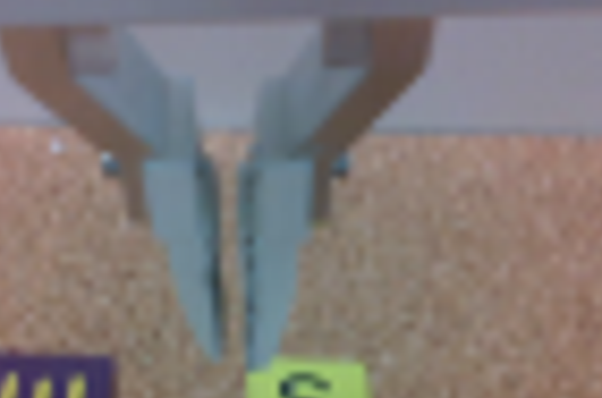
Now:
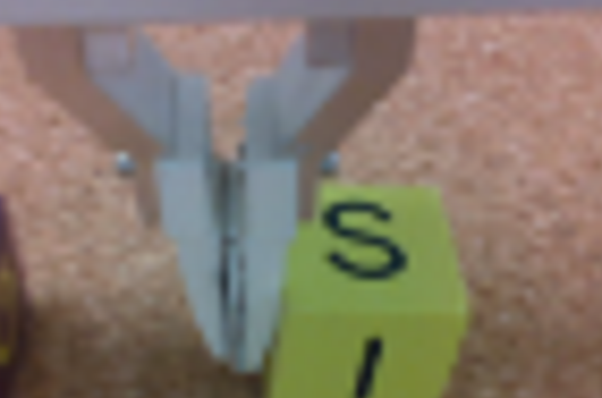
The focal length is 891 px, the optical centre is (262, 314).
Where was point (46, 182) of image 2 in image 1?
[124, 322]
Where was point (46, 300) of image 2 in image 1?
out of view
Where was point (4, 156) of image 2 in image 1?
[91, 301]
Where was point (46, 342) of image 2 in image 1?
out of view
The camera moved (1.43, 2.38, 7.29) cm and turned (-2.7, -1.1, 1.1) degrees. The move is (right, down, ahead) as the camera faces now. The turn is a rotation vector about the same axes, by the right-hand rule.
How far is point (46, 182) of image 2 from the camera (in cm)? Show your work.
In image 1: (124, 322)
Lens distortion: small
With the camera's turn undone = (124, 322) rotated by (2.7, 1.1, -1.1) degrees = (141, 283)
Shift in y = 283 − 182 = 101 px
Pixels from centre = 283 − 314 = -31 px
Depth = (focal length × move down − pixels from centre × move ahead) ÷ shift = (891 × 2.38 − (-31) × 7.29) ÷ 101 = (2120.58 − (-225.99)) ÷ 101 = 2346.57 ÷ 101 = 23.2 cm
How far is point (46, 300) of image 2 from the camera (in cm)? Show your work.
In image 1: out of view, so can't triangulate
Estimated depth ≈ 20.3 cm
